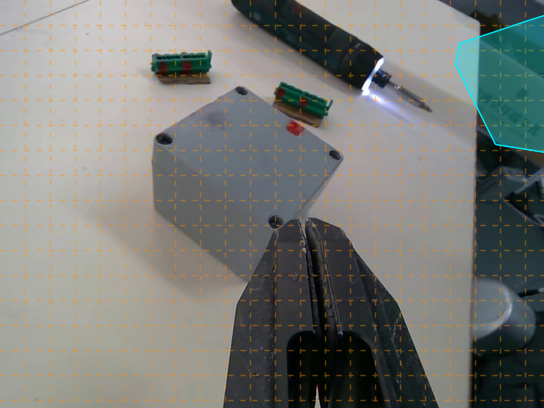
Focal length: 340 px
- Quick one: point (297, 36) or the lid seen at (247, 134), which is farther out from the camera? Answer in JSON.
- {"estimate": "point (297, 36)"}
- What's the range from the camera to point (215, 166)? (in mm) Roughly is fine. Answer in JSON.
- {"estimate_mm": 159}
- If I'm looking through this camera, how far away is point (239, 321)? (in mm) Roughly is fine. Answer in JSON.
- {"estimate_mm": 62}
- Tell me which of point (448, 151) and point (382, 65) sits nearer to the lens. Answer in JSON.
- {"estimate": "point (448, 151)"}
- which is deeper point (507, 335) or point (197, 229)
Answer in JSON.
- {"estimate": "point (507, 335)"}
